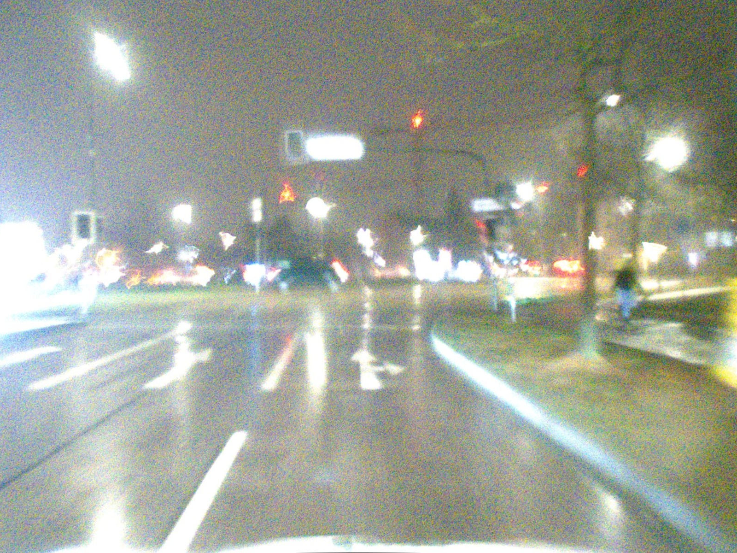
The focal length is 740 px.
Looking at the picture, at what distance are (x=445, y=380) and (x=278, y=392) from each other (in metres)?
2.58

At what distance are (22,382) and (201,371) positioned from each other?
2.64m

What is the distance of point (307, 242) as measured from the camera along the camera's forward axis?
26239mm

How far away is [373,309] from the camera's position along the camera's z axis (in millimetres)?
26535

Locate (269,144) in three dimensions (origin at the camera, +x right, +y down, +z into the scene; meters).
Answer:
(-3.45, -4.38, 25.77)

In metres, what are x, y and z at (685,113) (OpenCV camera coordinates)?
(5.01, -2.46, 11.84)

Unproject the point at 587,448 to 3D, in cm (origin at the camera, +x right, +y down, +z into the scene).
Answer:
(185, 139, 634)

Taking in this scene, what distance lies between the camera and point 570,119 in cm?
1139

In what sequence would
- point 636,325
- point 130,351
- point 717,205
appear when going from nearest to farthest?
point 130,351, point 636,325, point 717,205

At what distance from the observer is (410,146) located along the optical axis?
86.1ft

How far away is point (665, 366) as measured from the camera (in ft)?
34.2

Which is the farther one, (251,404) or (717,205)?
(717,205)

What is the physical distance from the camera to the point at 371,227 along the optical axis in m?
26.2

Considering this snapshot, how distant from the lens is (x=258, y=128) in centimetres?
2571

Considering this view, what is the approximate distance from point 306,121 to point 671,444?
21.4 meters

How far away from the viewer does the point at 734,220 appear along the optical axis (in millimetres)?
56245

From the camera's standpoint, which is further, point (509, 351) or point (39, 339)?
point (39, 339)

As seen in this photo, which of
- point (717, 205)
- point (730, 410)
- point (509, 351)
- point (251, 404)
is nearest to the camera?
point (730, 410)

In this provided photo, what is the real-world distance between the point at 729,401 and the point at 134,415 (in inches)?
248

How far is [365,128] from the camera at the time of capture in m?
26.0

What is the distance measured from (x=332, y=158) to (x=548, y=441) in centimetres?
2009

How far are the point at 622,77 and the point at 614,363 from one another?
3.68 m

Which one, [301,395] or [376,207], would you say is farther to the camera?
[376,207]
